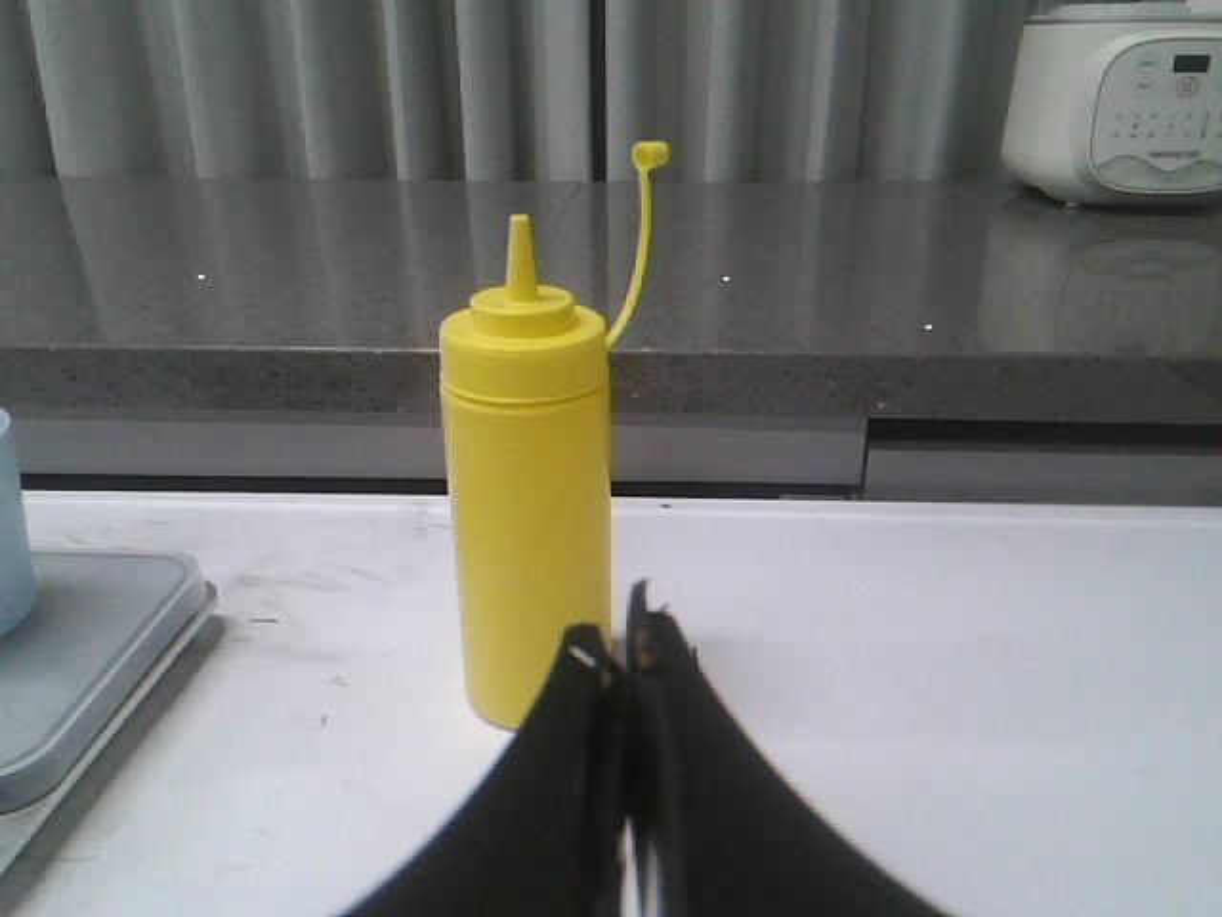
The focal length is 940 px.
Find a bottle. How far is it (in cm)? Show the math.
Position in the image: (527, 488)
Edge pixels: (444, 419), (611, 439)
Span in pixels = sqrt((611 - 444)^2 + (439 - 419)^2) = 168 px
Actual span ≈ 6.0 cm
Depth = focal length * actual span / span in pixels = 940 * 6.0 / 168 = 33.6 cm
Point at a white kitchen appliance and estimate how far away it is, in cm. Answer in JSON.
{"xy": [1117, 96], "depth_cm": 77.6}
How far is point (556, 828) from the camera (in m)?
0.071
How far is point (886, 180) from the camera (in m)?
1.109
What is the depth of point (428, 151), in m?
1.121
